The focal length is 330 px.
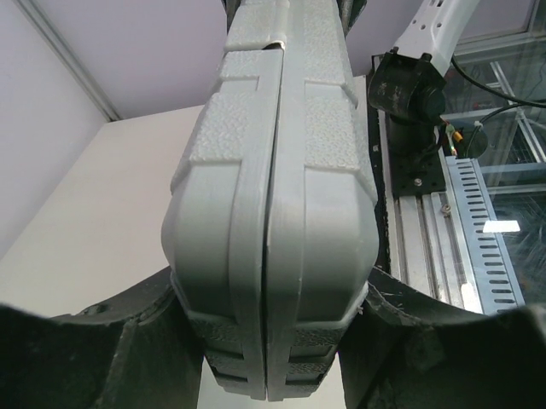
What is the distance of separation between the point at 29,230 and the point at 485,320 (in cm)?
83.6

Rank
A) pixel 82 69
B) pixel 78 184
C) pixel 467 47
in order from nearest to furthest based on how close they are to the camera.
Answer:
pixel 467 47
pixel 78 184
pixel 82 69

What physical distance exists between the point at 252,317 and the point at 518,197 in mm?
475

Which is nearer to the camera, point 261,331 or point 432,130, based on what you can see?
point 261,331

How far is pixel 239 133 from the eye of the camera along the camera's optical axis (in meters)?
0.08

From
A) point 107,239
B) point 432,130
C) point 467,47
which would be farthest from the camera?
point 467,47

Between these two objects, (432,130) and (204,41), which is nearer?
(432,130)

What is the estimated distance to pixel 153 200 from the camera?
622 millimetres

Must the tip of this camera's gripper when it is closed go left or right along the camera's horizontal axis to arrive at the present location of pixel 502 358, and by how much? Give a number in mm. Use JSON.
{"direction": "right", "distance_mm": 23}

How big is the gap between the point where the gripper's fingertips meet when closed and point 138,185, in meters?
0.59

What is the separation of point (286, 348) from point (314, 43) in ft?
0.29

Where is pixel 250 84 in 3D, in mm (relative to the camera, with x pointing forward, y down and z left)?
(89, -32, 7)

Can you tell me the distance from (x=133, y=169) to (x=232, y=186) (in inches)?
28.21

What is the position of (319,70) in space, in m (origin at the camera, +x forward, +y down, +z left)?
(0.094, -0.038, -0.012)

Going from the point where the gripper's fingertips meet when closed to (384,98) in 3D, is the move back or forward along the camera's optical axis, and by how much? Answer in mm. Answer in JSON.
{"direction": "forward", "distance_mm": 285}

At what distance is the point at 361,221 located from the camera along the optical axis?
0.208ft

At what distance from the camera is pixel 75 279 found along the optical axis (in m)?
0.54

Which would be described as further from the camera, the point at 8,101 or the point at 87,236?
the point at 8,101

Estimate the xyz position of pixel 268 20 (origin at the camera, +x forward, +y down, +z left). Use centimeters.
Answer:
(11.5, -6.5, 0.3)

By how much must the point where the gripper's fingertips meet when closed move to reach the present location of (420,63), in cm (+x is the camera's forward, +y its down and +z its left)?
(24.8, -18.9, -17.6)

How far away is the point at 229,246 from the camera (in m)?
0.06

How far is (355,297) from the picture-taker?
67mm

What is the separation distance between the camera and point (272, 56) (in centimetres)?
9.9

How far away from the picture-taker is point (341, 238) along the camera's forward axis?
6.1cm

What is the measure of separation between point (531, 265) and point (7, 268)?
829 millimetres

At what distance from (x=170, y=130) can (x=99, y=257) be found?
34.4 centimetres

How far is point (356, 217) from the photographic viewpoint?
6.3 cm
